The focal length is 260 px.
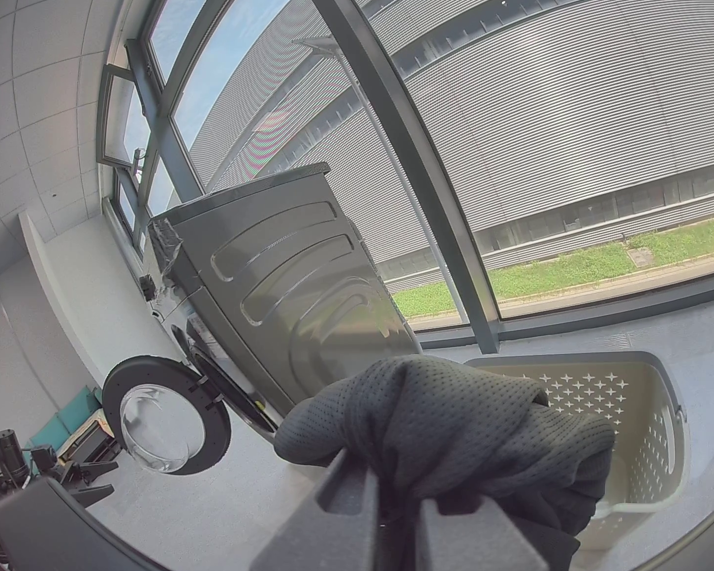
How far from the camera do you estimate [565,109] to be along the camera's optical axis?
468mm

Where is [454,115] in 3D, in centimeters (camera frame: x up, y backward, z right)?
(52.1, -65.1, 28.5)

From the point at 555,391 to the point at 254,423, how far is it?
0.762 metres

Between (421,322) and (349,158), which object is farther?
(421,322)

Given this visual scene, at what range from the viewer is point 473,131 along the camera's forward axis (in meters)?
0.648

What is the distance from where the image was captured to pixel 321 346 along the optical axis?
18.39 inches

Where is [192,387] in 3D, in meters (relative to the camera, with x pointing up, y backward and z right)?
(-0.306, -0.690, -0.507)

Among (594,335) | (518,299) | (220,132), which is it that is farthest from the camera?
(220,132)

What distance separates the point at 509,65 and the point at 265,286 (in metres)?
0.841

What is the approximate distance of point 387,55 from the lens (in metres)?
0.637

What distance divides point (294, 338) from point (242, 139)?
1208 mm

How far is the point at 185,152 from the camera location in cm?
152.2

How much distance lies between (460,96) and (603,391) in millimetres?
830

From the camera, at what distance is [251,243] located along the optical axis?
40.9 centimetres

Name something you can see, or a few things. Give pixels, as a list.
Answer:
- knit cloth (451, 426)
- basket (647, 426)

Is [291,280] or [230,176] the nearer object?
[291,280]

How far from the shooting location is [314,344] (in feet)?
1.505

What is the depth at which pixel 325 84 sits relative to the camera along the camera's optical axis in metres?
0.783
